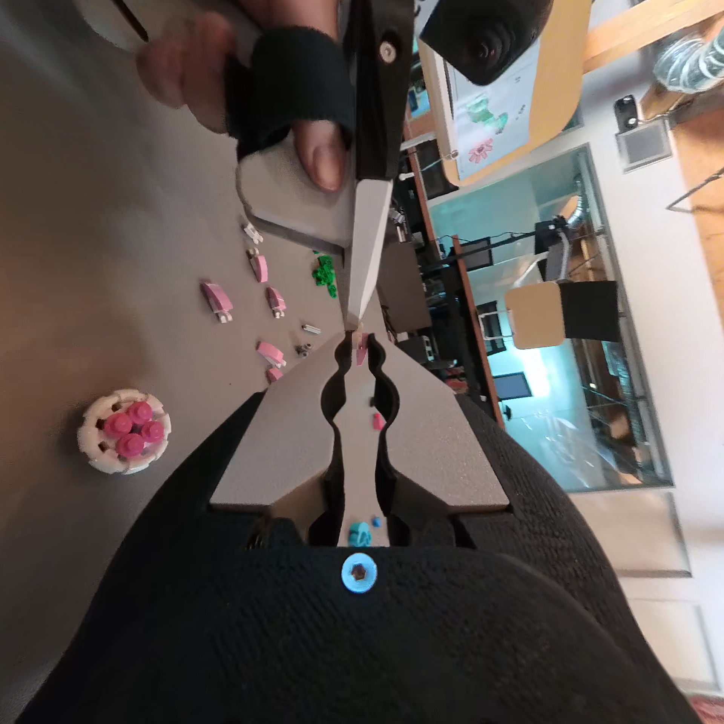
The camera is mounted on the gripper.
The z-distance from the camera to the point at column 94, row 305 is 0.4 feet.
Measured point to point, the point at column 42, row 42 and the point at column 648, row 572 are 17.0 feet apart.
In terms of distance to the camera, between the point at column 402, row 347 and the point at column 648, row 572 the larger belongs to the point at column 648, row 572.
